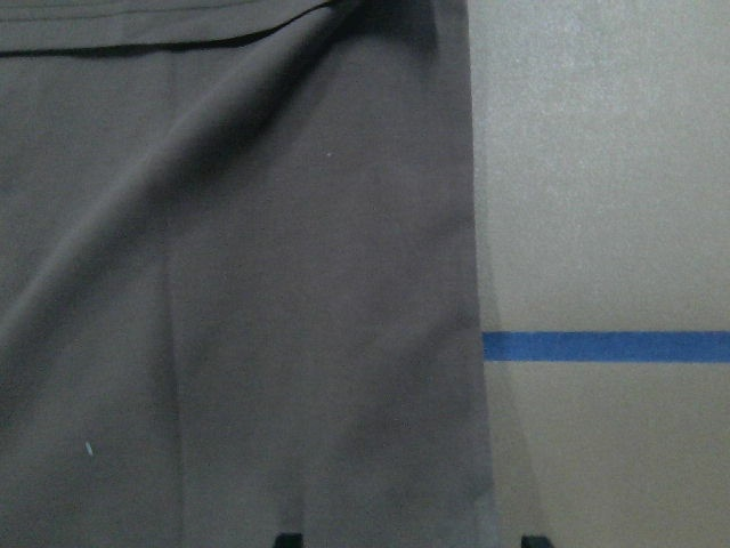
I need to know: is pixel (x=186, y=169) over 9 cm from the camera?
a: Yes
b: No
a: Yes
How far is pixel (x=340, y=501) from pixel (x=645, y=272)?
a: 7.3 cm
b: 12.7 cm
b: 12.7 cm
How far back from the lens is pixel (x=645, y=272)?
a: 9.3 cm
b: 17.3 cm
c: 59.8 cm
d: 32.2 cm
b: 17.3 cm
Length of the straight line joining pixel (x=236, y=203) and pixel (x=590, y=273)?
a: 26.3 cm
b: 13.0 cm
c: 18.5 cm
b: 13.0 cm
Looking at this photo, what's the depth of pixel (x=169, y=312)?
a: 32.6 cm
b: 19.9 cm
c: 87.4 cm
d: 53.4 cm
b: 19.9 cm
